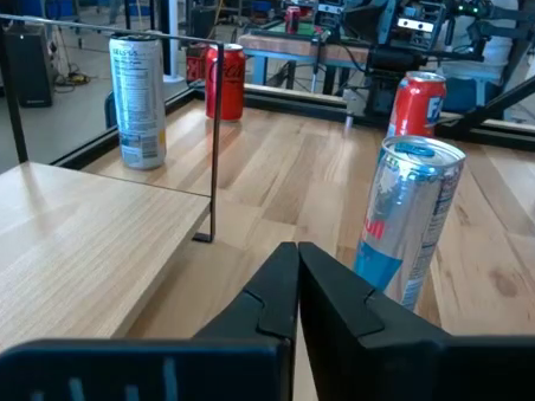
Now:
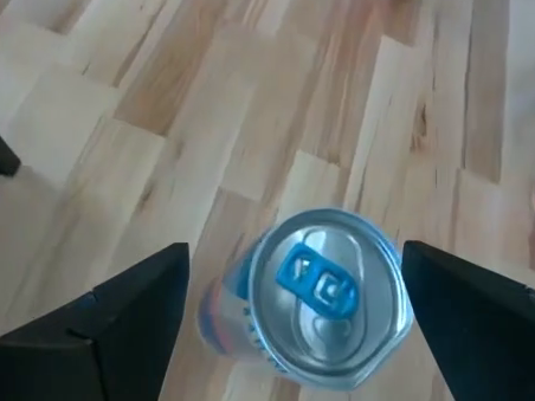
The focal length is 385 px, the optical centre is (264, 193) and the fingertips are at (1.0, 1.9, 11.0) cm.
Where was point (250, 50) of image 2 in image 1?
[333, 189]
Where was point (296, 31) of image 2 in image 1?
[358, 180]
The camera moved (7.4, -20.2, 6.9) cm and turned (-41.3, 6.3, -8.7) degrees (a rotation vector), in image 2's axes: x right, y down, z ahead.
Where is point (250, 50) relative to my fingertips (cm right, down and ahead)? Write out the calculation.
Match in image 1: (333, 189)
Lens distortion: small
With the camera's turn undone = (333, 189) rotated by (41.3, -6.3, 8.7) degrees = (329, -135)
Parallax in y = -135 - 50 = -185 px
Pixels from centre = -135 - 193 = -328 px
Depth = (focal length × move down - pixels from centre × move ahead) / parallax = (385 × (-20.2) - (-328) × 6.9) / (-185) = (-7777 - (-2263.2)) / (-185) = -5513.8 / (-185) = 29.8 cm
Right of the camera = (x - centre x) × depth / focal length = (250 - 264) × 29.8 / 385 = -1.1 cm
Down from the camera = (y - centre y) × depth / focal length = (50 - 193) × 29.8 / 385 = -11.1 cm
Offset = (right, down, depth) - fingertips = (-1.1, -11.1, 29.8) - (1.0, 1.9, 11.0) = (-2.1, -13.0, 18.8) cm
Between the fingers? no
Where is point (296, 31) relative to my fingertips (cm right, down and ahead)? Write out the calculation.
Match in image 1: (358, 180)
Lens distortion: small
With the camera's turn undone = (358, 180) rotated by (41.3, -6.3, 8.7) degrees = (364, -143)
Parallax in y = -143 - 31 = -174 px
Pixels from centre = -143 - 193 = -336 px
Depth = (focal length × move down - pixels from centre × move ahead) / parallax = (385 × (-20.2) - (-336) × 6.9) / (-174) = (-7777 - (-2318.4)) / (-174) = -5458.6 / (-174) = 31.4 cm
Right of the camera = (x - centre x) × depth / focal length = (296 - 264) × 31.4 / 385 = 2.6 cm
Down from the camera = (y - centre y) × depth / focal length = (31 - 193) × 31.4 / 385 = -13.2 cm
Offset = (right, down, depth) - fingertips = (2.6, -13.2, 31.4) - (1.0, 1.9, 11.0) = (1.6, -15.1, 20.4) cm
Between the fingers? no
